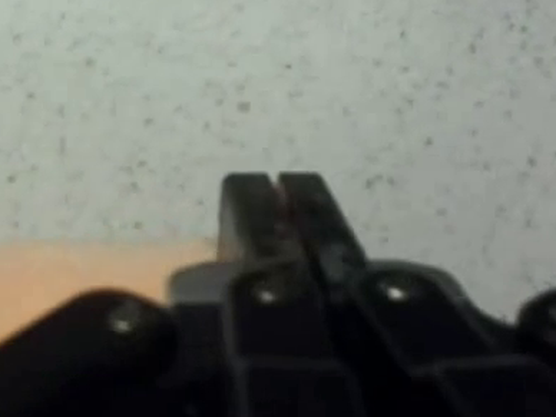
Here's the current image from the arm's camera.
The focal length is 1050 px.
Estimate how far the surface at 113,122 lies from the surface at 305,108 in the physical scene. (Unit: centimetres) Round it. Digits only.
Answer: 4
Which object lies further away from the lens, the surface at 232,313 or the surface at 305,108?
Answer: surface at 305,108
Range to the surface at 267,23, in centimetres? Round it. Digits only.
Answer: 24
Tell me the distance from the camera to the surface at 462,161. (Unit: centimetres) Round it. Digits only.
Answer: 24
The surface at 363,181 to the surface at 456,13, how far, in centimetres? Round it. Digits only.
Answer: 4
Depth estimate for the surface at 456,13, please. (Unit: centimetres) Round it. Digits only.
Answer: 24
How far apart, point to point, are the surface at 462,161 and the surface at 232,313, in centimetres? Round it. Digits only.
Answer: 12
